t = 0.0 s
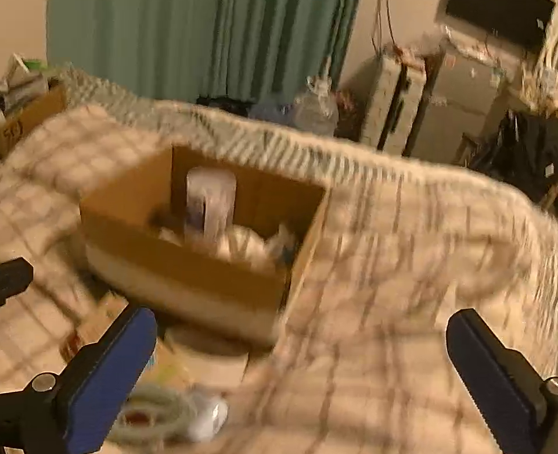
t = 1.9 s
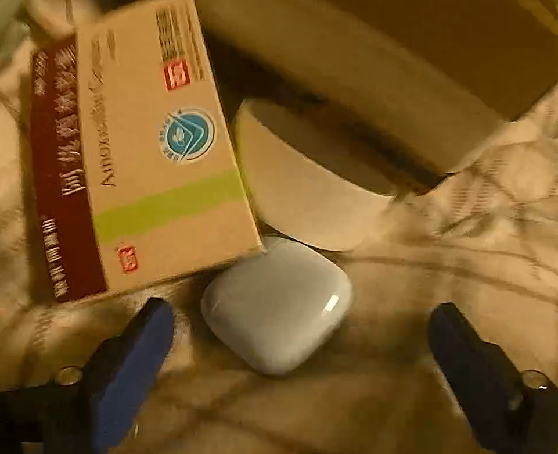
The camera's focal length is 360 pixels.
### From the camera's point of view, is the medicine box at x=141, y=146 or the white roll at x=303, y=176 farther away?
the white roll

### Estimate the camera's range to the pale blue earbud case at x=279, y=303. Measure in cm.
12.2 centimeters

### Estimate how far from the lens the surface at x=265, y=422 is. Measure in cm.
9.5 centimeters

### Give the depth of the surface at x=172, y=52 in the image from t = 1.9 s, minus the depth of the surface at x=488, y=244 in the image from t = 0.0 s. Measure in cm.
-29.1 centimeters

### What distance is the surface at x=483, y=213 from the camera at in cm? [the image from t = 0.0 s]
45.9 centimeters

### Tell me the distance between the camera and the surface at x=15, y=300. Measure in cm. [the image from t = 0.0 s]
27.3 centimeters

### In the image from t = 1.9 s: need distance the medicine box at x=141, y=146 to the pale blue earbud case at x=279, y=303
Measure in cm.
6.9 centimeters

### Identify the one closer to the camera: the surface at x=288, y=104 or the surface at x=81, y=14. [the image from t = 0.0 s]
the surface at x=81, y=14

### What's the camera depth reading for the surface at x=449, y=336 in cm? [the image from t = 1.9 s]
9.2 centimeters

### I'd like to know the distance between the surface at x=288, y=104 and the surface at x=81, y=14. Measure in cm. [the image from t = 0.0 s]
144.2 centimeters

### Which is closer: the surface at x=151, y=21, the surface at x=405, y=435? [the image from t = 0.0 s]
the surface at x=405, y=435

